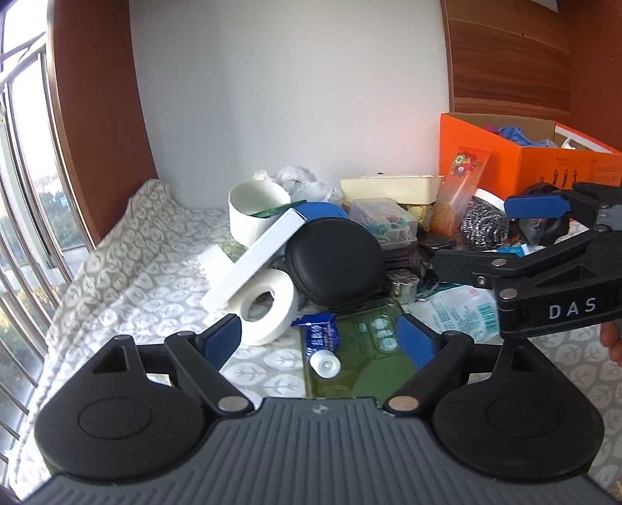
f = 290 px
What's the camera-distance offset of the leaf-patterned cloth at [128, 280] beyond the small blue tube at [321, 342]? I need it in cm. 11.0 cm
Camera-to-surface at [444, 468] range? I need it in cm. 4.2 cm
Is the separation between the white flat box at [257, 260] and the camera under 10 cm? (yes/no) No
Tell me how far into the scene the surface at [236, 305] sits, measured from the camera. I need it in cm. 24.1 cm
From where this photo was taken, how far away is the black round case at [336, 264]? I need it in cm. 21.8 cm
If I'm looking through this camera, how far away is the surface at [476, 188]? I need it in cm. 26.9 cm
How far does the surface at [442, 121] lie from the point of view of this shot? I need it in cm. 37.1 cm
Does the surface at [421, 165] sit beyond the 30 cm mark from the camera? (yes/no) Yes
